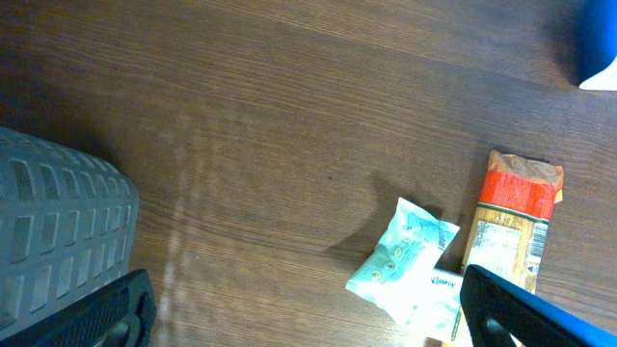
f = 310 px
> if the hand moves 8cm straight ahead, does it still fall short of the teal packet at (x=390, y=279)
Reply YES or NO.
YES
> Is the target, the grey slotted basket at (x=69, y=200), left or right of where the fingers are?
left
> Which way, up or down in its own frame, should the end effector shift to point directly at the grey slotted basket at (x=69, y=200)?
down
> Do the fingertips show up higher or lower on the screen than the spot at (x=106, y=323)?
higher
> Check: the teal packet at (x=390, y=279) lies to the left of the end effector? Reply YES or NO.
NO
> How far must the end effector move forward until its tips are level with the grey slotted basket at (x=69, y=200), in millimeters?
approximately 122mm
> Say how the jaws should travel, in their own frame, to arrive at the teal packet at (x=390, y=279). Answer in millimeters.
88mm right; 177mm down; 182mm forward
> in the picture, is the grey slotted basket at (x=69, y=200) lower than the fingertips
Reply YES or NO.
NO
